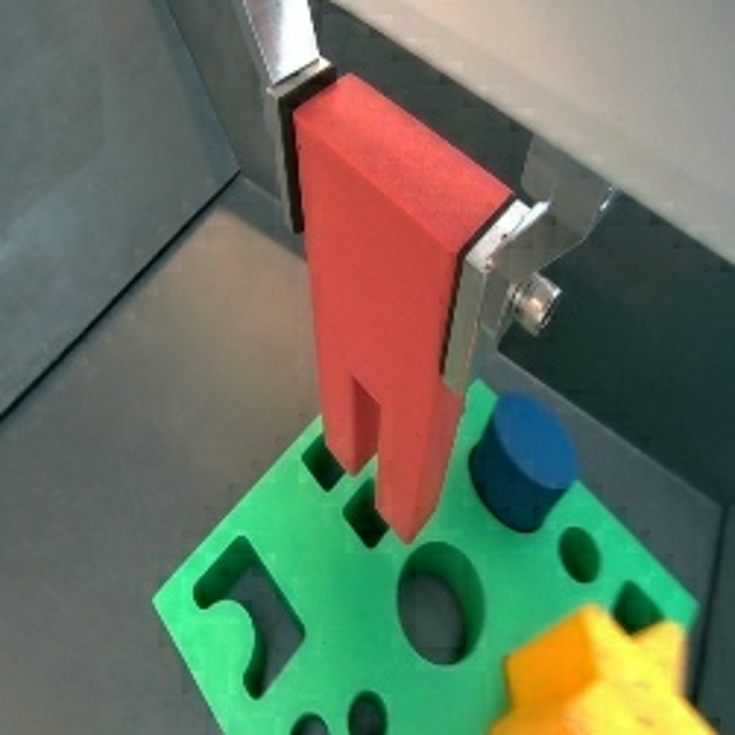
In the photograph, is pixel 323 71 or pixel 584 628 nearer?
pixel 323 71

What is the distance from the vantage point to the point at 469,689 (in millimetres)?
249

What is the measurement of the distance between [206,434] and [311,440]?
104mm

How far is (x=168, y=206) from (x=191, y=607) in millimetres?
293

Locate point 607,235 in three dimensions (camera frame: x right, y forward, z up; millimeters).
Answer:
(168, 320, 69)

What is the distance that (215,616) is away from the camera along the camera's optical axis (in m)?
0.26

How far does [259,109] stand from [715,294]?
388 millimetres

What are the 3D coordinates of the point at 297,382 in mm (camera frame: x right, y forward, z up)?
(-59, 382, -9)

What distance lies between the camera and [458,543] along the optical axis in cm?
28.3

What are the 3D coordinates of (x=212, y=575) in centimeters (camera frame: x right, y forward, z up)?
(-9.5, 27.6, -9.5)

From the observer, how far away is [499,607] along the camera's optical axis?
0.880 feet

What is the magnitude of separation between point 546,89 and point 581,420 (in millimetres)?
350

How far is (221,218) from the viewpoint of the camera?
45.5 centimetres

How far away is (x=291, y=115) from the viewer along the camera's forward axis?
13.3 cm

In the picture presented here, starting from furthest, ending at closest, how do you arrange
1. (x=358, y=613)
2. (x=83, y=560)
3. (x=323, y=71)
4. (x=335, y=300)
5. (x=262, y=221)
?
1. (x=262, y=221)
2. (x=83, y=560)
3. (x=358, y=613)
4. (x=335, y=300)
5. (x=323, y=71)

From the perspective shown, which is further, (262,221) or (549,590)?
(262,221)

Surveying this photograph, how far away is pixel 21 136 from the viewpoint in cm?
36.4

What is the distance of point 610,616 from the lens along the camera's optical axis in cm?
30.9

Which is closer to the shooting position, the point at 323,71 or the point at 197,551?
the point at 323,71

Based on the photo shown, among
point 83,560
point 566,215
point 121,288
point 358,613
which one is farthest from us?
point 121,288

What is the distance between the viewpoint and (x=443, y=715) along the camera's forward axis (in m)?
0.24

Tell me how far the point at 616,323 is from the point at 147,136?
0.42 meters

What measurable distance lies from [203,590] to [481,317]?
9.24 inches
